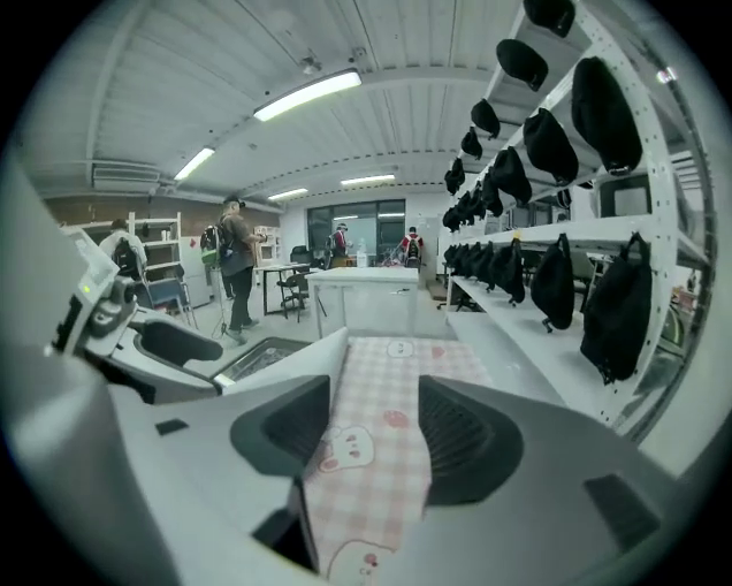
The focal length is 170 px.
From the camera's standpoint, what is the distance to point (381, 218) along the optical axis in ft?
15.47

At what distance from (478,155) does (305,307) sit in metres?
2.91

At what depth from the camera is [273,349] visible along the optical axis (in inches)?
18.93

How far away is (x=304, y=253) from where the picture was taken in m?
3.13

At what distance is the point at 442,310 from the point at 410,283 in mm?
1767

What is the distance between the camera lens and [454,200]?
1594 mm

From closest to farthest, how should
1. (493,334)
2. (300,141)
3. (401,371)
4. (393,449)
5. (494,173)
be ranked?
(393,449) → (401,371) → (494,173) → (493,334) → (300,141)

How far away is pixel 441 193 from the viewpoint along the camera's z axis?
416.4 cm

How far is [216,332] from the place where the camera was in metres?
1.99

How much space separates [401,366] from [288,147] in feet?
12.00

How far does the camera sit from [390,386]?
0.33 meters

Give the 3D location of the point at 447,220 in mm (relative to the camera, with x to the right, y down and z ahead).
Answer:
(830, -751, 1605)

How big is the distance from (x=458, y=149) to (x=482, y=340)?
130.86 inches

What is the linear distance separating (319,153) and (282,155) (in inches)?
27.65

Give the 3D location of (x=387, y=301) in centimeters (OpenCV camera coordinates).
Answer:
(38.8, 14.7, 313.0)

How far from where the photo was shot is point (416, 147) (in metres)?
2.55

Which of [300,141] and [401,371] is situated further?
[300,141]

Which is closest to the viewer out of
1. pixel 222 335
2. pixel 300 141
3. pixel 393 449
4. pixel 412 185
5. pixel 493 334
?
pixel 393 449

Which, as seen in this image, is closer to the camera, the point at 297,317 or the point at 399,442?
the point at 399,442

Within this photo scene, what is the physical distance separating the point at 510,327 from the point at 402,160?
11.723 ft

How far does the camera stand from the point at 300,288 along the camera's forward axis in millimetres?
2226

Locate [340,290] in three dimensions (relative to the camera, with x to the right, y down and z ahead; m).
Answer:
(-0.265, -0.023, 1.771)

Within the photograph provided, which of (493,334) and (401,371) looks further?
(493,334)
